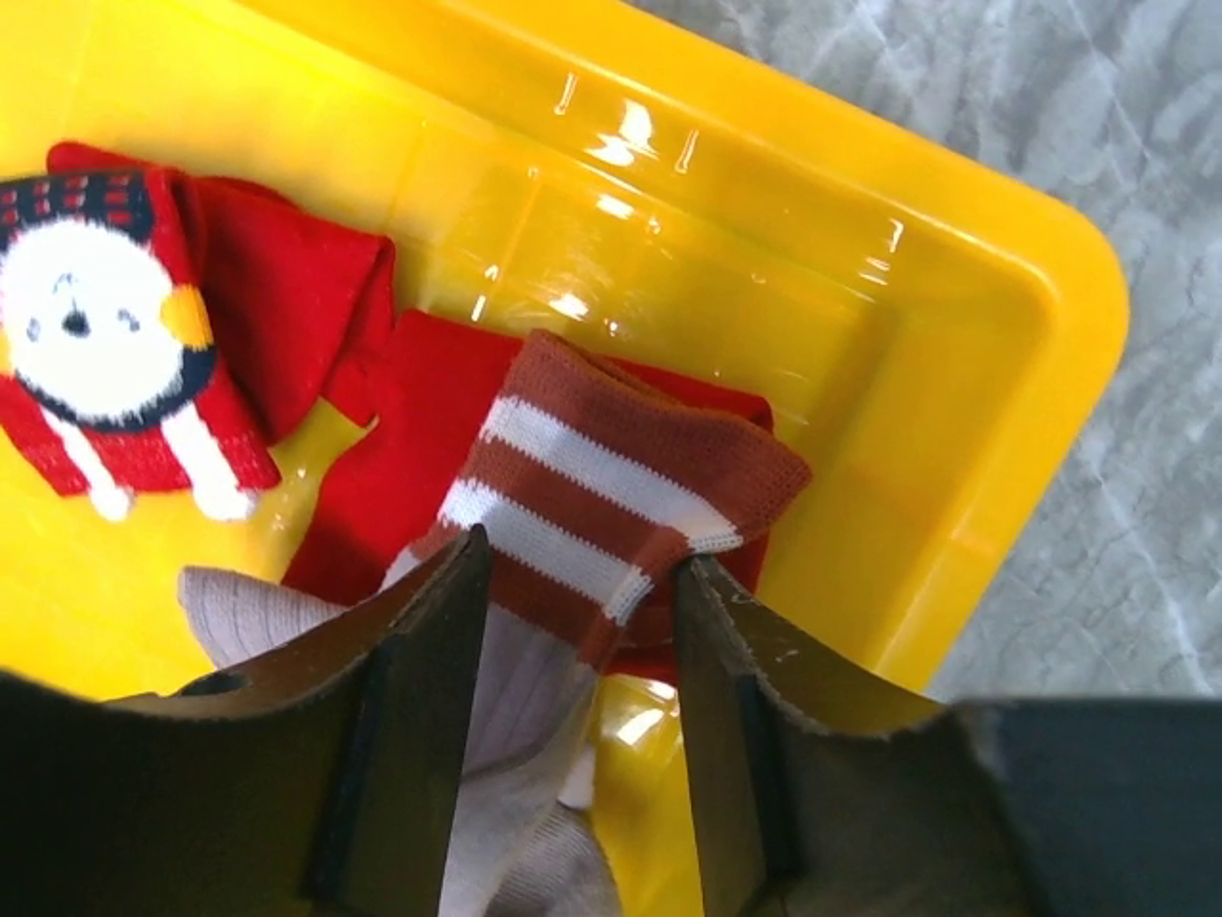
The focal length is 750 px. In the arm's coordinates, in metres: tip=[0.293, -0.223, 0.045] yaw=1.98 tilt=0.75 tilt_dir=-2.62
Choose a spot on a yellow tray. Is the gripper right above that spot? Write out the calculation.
Yellow tray: pixel (575, 167)
Where the gripper would land: (578, 552)
Offset right in the image: about -0.006 m
Offset up in the image: about 0.080 m
Image right, in the arm's axes = (cos(yaw), sin(yaw)) = (cos(1.98), sin(1.98)) = (-0.398, 0.917)
Image up, in the arm's axes = (-sin(yaw), cos(yaw)) = (-0.917, -0.398)
Move = offset right * image right + offset up * image up = -0.006 * (-0.398, 0.917) + 0.080 * (-0.917, -0.398) = (-0.071, -0.037) m
New position = tip + move = (0.293, -0.223) + (-0.071, -0.037) = (0.222, -0.260) m
Length of the move = sqrt((-0.071)^2 + (-0.037)^2) = 0.080 m
Lined up (within 0.02 m)? 0.080 >= 0.02, so no
